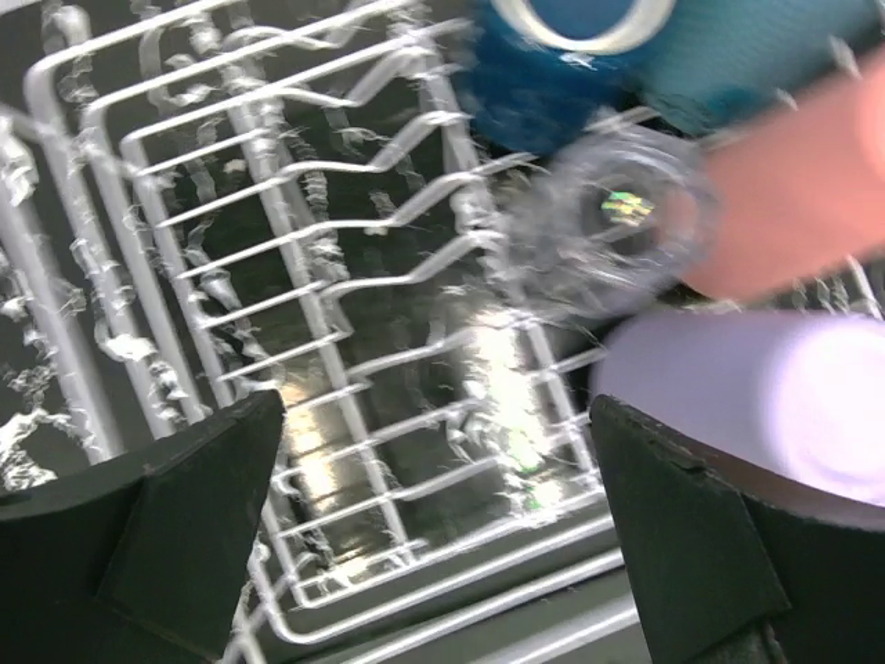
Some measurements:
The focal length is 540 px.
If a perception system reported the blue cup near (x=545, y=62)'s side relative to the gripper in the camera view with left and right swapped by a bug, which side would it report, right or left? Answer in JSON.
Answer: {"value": "left"}
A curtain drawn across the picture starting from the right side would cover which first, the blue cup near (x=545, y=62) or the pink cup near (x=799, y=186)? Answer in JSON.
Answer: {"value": "the pink cup"}
